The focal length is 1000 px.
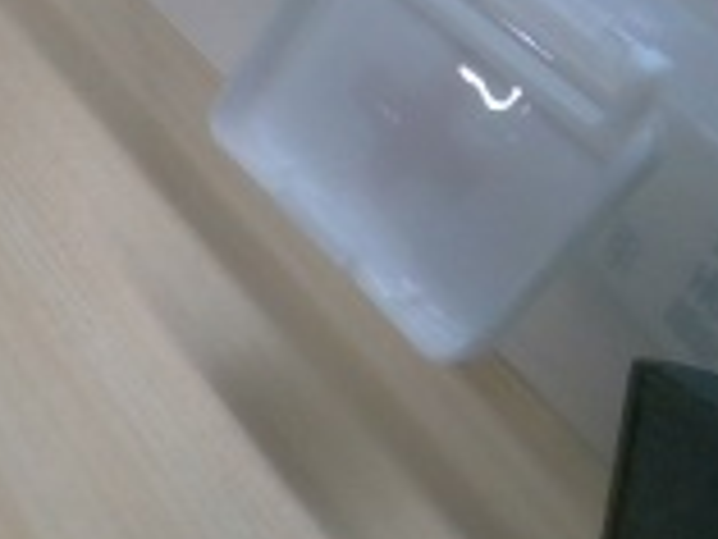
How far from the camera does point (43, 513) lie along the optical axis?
7.64 inches

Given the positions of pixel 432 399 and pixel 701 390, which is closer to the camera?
pixel 701 390

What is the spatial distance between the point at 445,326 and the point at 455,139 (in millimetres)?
29

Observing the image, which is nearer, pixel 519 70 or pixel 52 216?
pixel 519 70

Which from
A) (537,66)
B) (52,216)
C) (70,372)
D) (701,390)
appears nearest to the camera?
(701,390)

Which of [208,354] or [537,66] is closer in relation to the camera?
[537,66]

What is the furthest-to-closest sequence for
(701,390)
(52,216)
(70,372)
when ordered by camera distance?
1. (52,216)
2. (70,372)
3. (701,390)

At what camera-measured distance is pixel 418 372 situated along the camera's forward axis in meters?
0.223

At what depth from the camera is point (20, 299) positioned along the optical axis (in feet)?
0.730

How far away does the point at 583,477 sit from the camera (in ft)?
0.699

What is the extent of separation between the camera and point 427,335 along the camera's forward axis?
164 millimetres

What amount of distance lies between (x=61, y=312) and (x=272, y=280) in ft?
0.162

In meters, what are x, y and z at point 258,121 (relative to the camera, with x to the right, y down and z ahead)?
(-0.019, -0.027, 0.182)

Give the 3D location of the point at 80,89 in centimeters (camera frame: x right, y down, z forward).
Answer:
(-7.4, -4.9, 26.1)

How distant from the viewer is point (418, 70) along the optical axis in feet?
0.536

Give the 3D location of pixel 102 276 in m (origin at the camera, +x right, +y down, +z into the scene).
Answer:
(-0.060, 0.001, 0.228)

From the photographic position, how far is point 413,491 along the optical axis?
0.207 meters

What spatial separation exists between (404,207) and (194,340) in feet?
0.242

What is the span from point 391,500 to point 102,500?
0.193ft

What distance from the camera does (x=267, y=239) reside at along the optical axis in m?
0.239

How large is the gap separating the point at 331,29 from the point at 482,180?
0.125 ft

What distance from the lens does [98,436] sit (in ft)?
0.673

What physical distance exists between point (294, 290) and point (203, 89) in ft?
0.221
